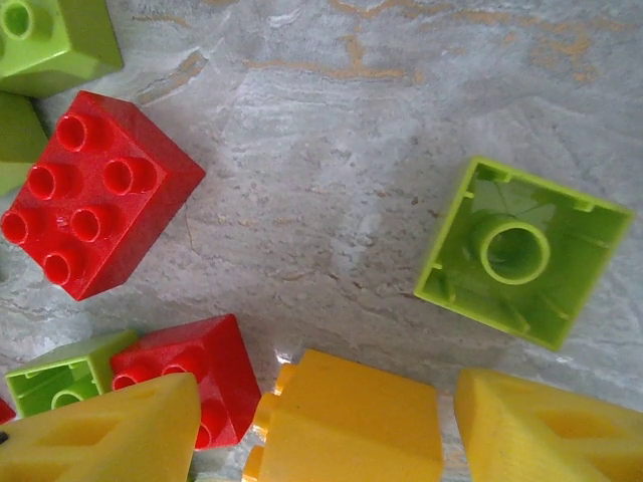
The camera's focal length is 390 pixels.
The physical width of the green brick @ (520, 250) comes out to 0.032 metres.
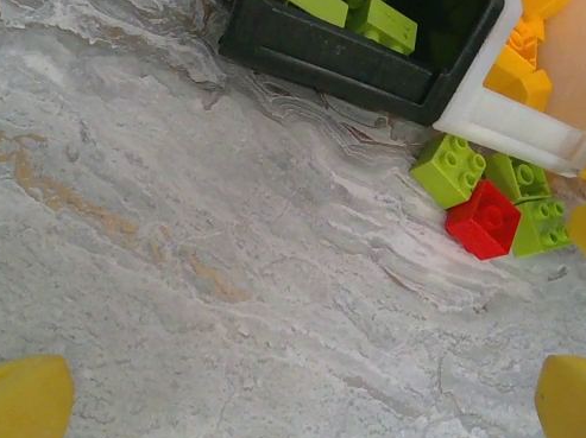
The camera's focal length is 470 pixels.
The physical width of the red lego @ (483, 223) comes out to 0.034 metres.
